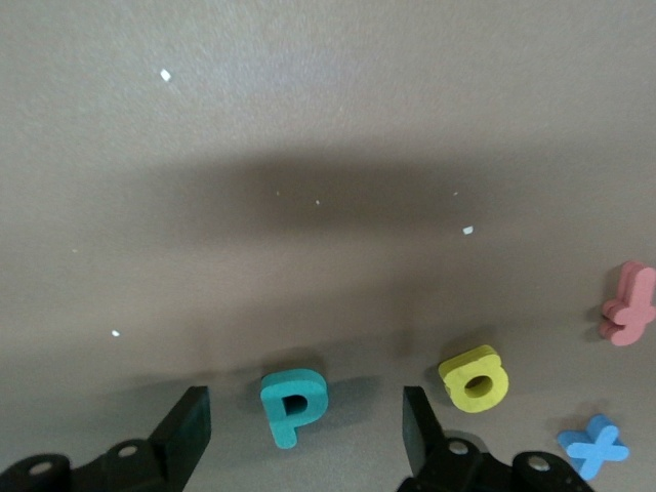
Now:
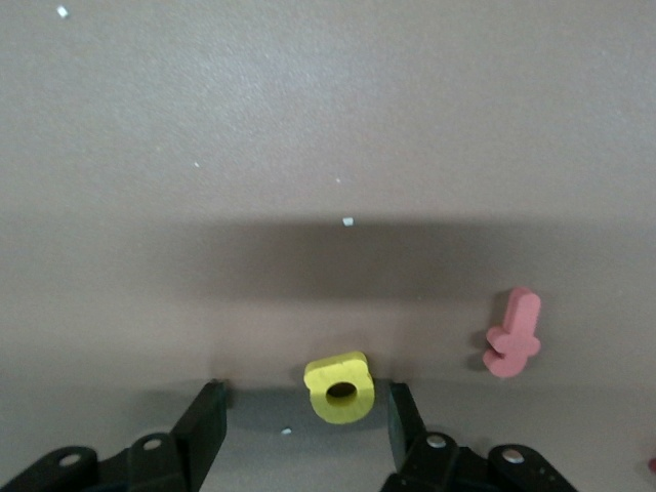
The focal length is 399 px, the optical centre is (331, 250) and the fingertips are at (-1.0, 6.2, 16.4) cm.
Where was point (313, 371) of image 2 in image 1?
[452, 371]
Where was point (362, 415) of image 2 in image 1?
[498, 401]
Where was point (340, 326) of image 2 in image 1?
[467, 325]
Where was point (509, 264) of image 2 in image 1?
[619, 242]
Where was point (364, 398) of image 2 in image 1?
[499, 386]
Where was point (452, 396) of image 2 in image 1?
[574, 367]
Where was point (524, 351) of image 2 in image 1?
[642, 319]
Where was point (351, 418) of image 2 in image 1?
[488, 406]
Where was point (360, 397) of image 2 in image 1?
[495, 386]
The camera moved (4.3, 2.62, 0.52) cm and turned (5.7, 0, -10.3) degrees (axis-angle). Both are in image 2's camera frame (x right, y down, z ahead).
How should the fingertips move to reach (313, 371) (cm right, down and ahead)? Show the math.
Match in image 1: (452, 371)
Lens distortion: small
With the camera's turn undone = (452, 371) rotated by (-5.7, 0, 10.3) degrees = (429, 436)
Shift in x = 429 - 313 = 116 px
Pixels from centre = 429 - 331 = 98 px
Depth = (focal length × move right - pixels from centre × move ahead) / shift = (399 × 4.3 - 98 × 0.52) / 116 = (1715.7 - 50.96) / 116 = 1664.74 / 116 = 14.4 cm
Right of the camera = (x - centre x) × depth / focal length = (313 - 331) × 14.4 / 399 = -0.6 cm
Down from the camera = (y - centre y) × depth / focal length = (371 - 250) × 14.4 / 399 = 4.4 cm
Offset = (right, down, depth) - fingertips = (-0.6, 4.4, 14.4) - (-1.0, 6.2, 16.4) = (0.4, -1.8, -2.0) cm
Between the fingers? no
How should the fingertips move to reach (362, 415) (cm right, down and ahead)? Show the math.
Match in image 1: (498, 401)
Lens distortion: small
With the camera's turn undone = (498, 401) rotated by (-5.7, 0, 10.3) degrees = (471, 478)
Shift in x = 471 - 362 = 109 px
Pixels from centre = 471 - 331 = 140 px
Depth = (focal length × move right - pixels from centre × move ahead) / shift = (399 × 4.3 - 140 × 0.52) / 109 = (1715.7 - 72.8) / 109 = 1642.9 / 109 = 15.1 cm
Right of the camera = (x - centre x) × depth / focal length = (362 - 331) × 15.1 / 399 = 1.2 cm
Down from the camera = (y - centre y) × depth / focal length = (415 - 250) × 15.1 / 399 = 6.2 cm
Offset = (right, down, depth) - fingertips = (1.2, 6.2, 15.1) - (-1.0, 6.2, 16.4) = (2.2, 0.0, -1.3) cm
Between the fingers? maybe
